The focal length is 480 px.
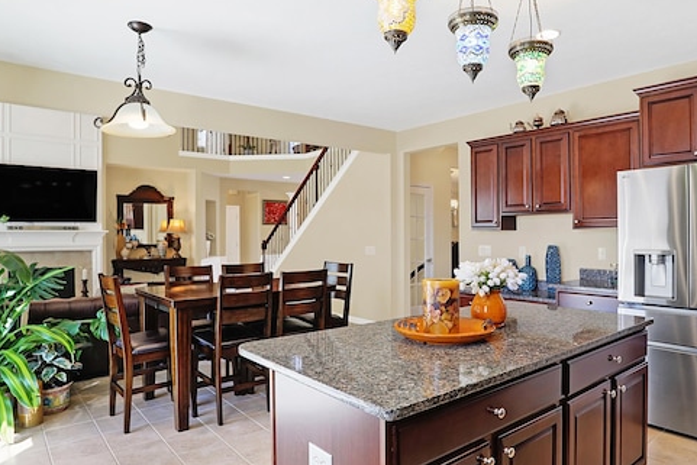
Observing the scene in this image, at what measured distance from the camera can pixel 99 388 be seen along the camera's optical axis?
13.8 feet

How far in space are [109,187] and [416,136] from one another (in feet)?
21.6

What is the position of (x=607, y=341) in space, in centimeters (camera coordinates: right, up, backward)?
(111, -46, -199)

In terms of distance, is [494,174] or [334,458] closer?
[334,458]

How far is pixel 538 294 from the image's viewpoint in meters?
4.35

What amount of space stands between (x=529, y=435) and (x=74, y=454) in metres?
2.76

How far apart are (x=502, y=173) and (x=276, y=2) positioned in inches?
108

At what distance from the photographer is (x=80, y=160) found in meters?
7.38

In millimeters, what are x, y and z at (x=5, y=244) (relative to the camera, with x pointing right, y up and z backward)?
(-4621, -164, -6810)

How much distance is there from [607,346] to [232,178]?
9955 mm

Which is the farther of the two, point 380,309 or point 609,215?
point 380,309

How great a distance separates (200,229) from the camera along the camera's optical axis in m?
9.94

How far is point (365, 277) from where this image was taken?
6801mm

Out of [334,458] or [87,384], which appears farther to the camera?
[87,384]

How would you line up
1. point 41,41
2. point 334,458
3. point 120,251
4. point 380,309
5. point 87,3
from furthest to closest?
point 120,251, point 380,309, point 41,41, point 87,3, point 334,458

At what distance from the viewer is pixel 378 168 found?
21.6 ft

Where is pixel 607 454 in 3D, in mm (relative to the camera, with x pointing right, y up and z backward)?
(1155, -986, -2065)

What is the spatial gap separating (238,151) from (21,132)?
13.6 ft

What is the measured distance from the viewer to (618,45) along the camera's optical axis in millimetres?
3459

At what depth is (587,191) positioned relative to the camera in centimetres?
404

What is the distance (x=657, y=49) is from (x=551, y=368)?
302 centimetres

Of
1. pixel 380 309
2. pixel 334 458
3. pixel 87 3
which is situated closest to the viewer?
pixel 334 458

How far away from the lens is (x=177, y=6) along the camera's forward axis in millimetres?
3026
